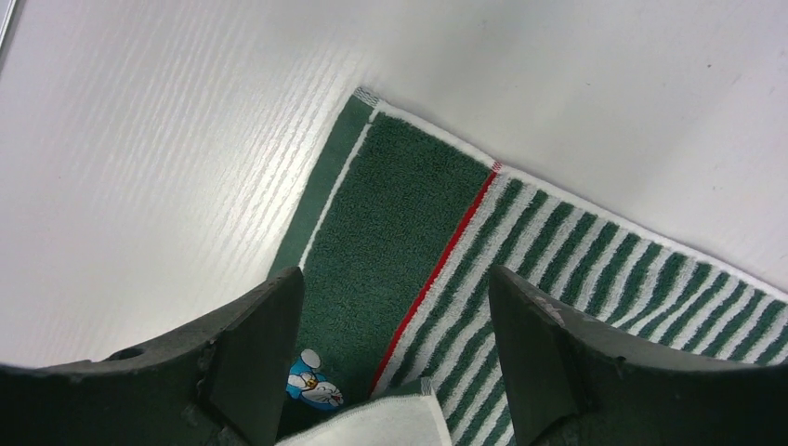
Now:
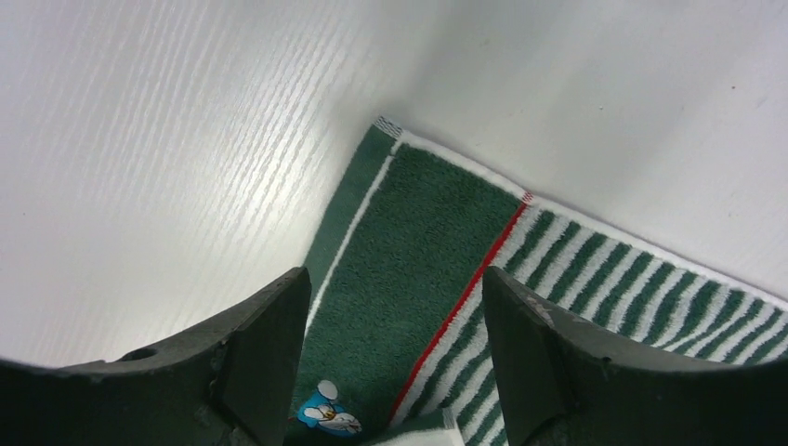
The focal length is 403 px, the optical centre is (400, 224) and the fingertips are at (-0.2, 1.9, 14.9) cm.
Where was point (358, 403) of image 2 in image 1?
[339, 373]
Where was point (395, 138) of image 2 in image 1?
[373, 107]
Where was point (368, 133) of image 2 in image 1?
[348, 102]
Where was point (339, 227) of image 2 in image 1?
[322, 192]
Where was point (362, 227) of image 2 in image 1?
[343, 191]
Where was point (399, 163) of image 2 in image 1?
[376, 131]
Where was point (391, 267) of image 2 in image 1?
[370, 232]
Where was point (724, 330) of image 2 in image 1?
[692, 303]
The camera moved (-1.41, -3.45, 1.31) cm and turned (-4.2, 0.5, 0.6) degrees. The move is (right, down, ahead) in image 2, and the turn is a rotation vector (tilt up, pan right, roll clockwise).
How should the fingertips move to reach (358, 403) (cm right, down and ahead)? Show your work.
Match in image 1: (339, 373)
Lens distortion: small
Without the rotation = (339, 373) rotated by (4.2, -0.5, -0.6) degrees = (338, 341)
Disparity in y = 341 - 403 = -62 px
Pixels from centre = 341 - 224 = 117 px
Depth = (focal length · move down - pixels from centre · move ahead) / disparity = (403 · (-3.45) - 117 · 1.31) / (-62) = (-1390.35 - 153.27) / (-62) = -1543.62 / (-62) = 24.9 cm
Right of the camera = (x - centre x) · depth / focal length = (358 - 400) · 24.9 / 403 = -2.6 cm
Down from the camera = (y - centre y) · depth / focal length = (403 - 224) · 24.9 / 403 = 11.1 cm
Offset = (right, down, depth) - fingertips = (-2.6, 11.1, 24.9) - (-0.2, 1.9, 14.9) = (-2.4, 9.2, 10.0) cm
Between the fingers? no
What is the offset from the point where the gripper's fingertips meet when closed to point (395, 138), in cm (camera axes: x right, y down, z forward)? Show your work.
Match in image 1: (373, 107)
Lens distortion: small
Without the rotation = (373, 107) rotated by (4.2, -0.5, -0.6) degrees = (367, 74)
Disparity in y = 74 - 138 = -64 px
Pixels from centre = 74 - 224 = -150 px
Depth = (focal length · move down - pixels from centre · move ahead) / disparity = (403 · (-3.45) - (-150) · 1.31) / (-64) = (-1390.35 - (-196.5)) / (-64) = -1193.85 / (-64) = 18.7 cm
Right of the camera = (x - centre x) · depth / focal length = (395 - 400) · 18.7 / 403 = -0.2 cm
Down from the camera = (y - centre y) · depth / focal length = (138 - 224) · 18.7 / 403 = -4.0 cm
Offset = (right, down, depth) - fingertips = (-0.2, -4.0, 18.7) - (-0.2, 1.9, 14.9) = (0.0, -5.9, 3.8) cm
Between the fingers? no
